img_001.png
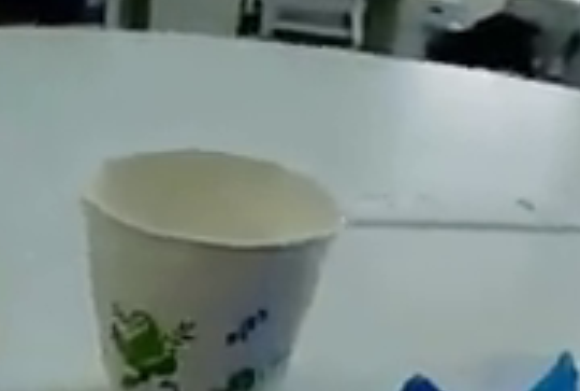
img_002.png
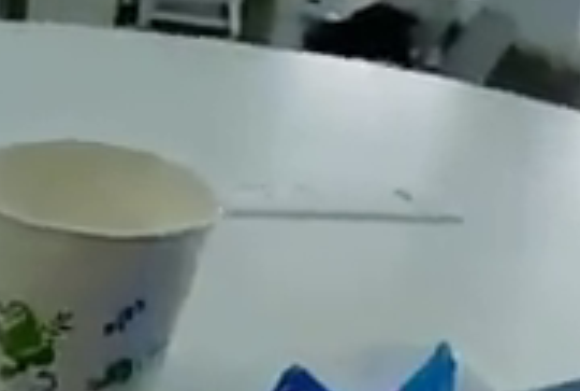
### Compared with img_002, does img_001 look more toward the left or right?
left

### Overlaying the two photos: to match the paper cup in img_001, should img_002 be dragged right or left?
right

